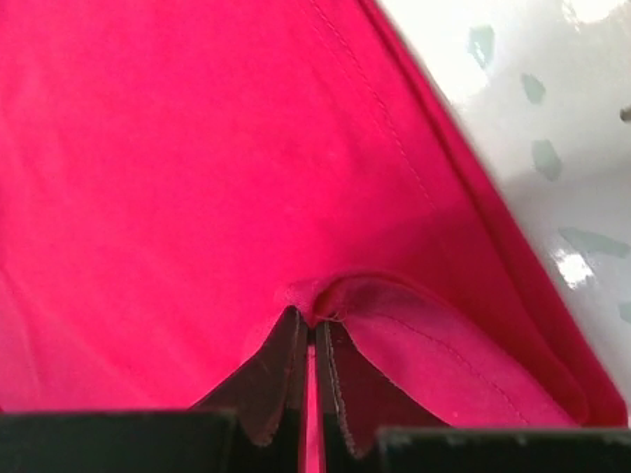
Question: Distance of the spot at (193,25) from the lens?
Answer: 20.5 cm.

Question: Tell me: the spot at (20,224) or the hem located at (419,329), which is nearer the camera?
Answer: The hem located at (419,329).

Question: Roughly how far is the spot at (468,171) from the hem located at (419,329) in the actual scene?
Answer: 5.2 cm.

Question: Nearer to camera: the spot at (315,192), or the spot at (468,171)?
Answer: The spot at (468,171).

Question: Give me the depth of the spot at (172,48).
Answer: 21.5 cm.

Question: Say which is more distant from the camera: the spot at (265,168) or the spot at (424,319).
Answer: The spot at (265,168).

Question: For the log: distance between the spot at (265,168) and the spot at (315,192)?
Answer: 2.3 cm.

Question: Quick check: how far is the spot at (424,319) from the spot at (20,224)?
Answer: 28.2 cm.

